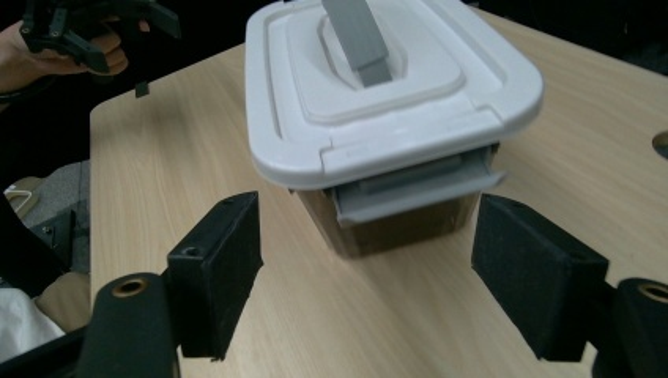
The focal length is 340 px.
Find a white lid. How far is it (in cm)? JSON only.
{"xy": [337, 131], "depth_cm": 19.5}
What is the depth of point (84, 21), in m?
0.360
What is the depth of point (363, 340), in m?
0.241
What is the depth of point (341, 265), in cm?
28.3
